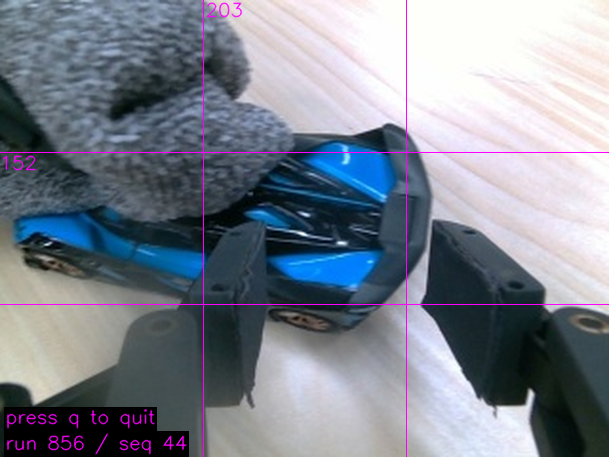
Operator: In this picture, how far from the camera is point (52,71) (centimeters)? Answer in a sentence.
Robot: From the viewpoint of this photo, point (52,71) is 9.7 centimetres away.
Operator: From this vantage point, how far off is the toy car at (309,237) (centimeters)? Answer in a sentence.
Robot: The distance between the lens and the toy car at (309,237) is 12.7 centimetres.
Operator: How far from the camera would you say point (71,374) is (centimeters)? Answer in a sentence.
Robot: By my estimate, point (71,374) is 14.0 centimetres from the camera.
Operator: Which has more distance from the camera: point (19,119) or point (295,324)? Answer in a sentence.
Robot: Of the pair point (295,324) and point (19,119), the one farther out is point (295,324).
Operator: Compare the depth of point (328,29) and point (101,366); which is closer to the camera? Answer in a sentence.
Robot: Between point (328,29) and point (101,366), the one more in the foreground is point (101,366).
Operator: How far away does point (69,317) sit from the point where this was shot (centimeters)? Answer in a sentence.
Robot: Point (69,317) sits 15.0 centimetres from the camera.
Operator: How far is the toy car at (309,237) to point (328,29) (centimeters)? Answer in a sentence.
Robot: The vector from the toy car at (309,237) to point (328,29) has a length of 14.3 centimetres.
